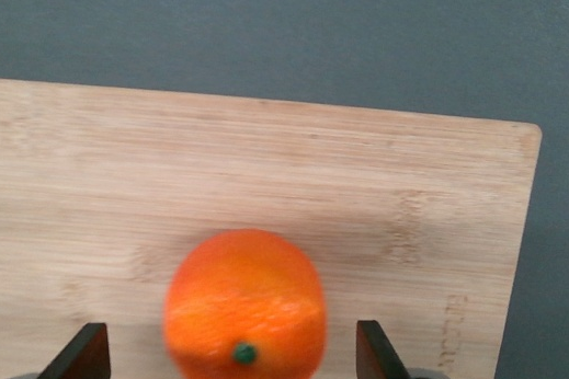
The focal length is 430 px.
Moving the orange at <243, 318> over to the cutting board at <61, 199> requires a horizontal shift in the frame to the left.
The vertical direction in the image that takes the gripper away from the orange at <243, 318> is down.
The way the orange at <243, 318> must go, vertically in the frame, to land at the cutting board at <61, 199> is up.
